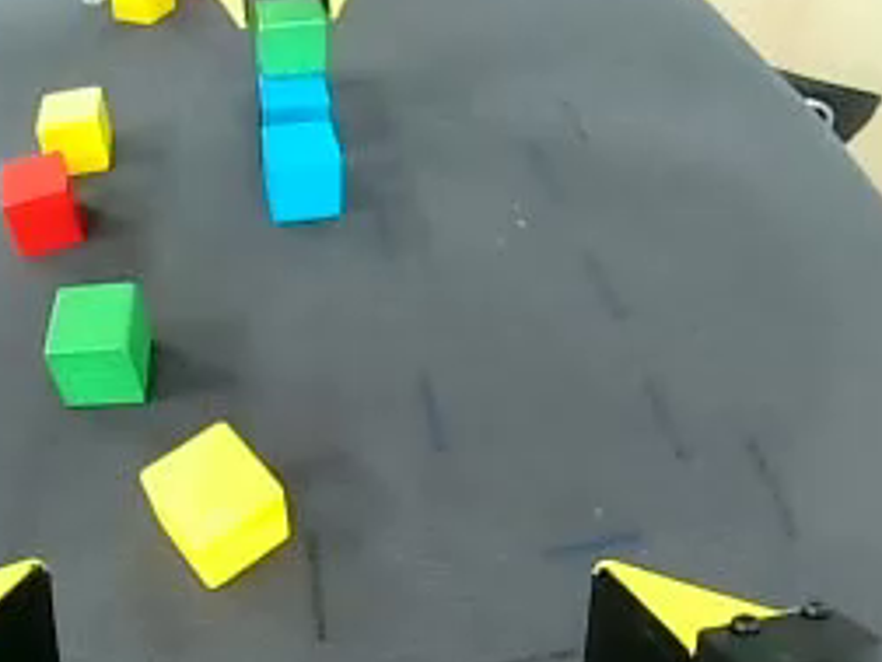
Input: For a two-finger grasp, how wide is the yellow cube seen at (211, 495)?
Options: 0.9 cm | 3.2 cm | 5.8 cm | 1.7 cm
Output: 3.2 cm
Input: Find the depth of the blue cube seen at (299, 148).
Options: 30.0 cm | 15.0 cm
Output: 30.0 cm
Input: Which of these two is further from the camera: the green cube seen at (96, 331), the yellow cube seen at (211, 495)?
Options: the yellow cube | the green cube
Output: the green cube
